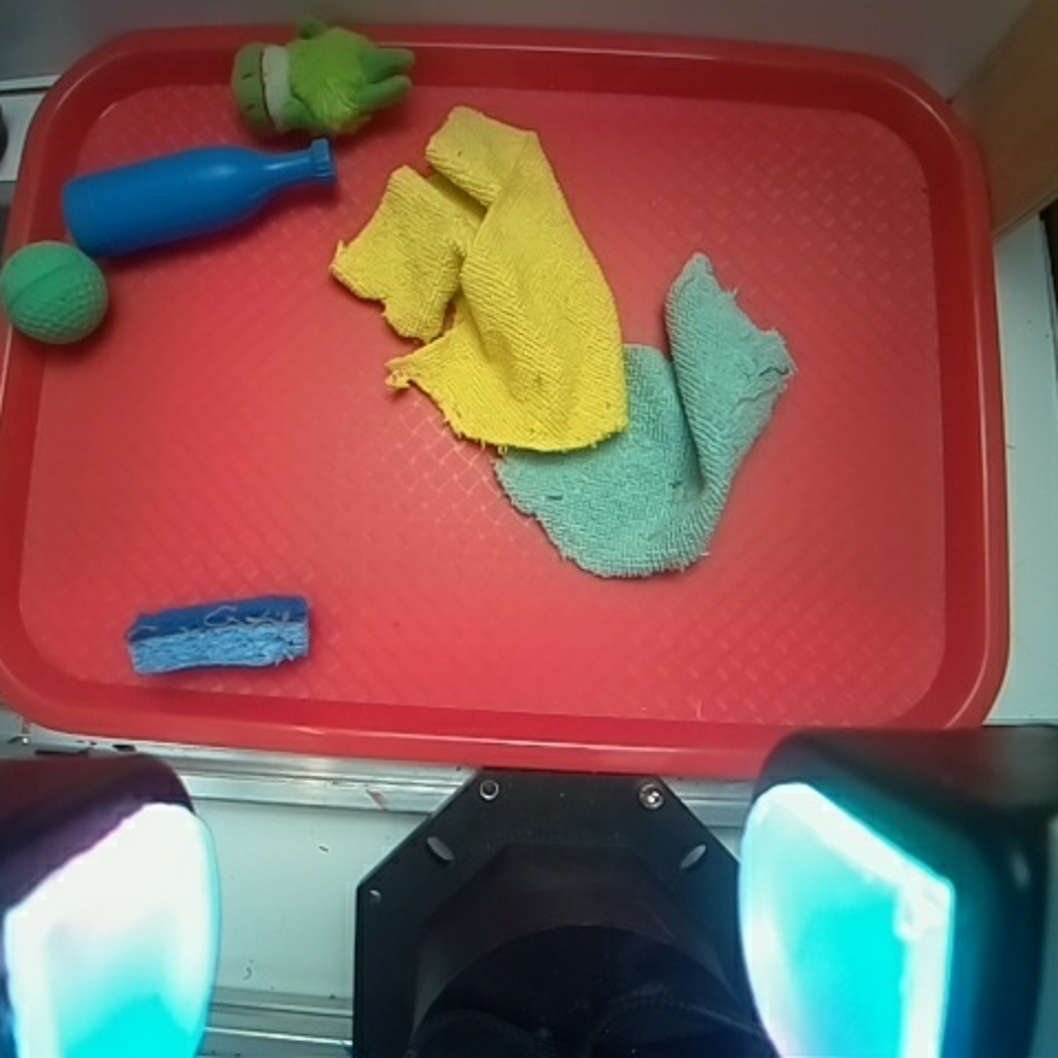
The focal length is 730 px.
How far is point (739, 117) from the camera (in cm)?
31.5
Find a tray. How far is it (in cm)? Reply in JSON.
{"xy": [221, 486], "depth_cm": 30.5}
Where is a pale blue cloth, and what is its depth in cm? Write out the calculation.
Pixel: (664, 452)
Edges: (561, 549), (766, 334)
Apparent size = √((766 - 561)² + (549 - 334)²) = 297 px
Physical size ≈ 12.3 cm
Distance from the camera = focal length × physical size / apparent size = 730 × 12.3 / 297 = 30.2 cm
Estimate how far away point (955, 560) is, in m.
0.292
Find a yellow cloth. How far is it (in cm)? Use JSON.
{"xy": [510, 276], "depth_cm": 27.9}
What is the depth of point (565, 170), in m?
0.314
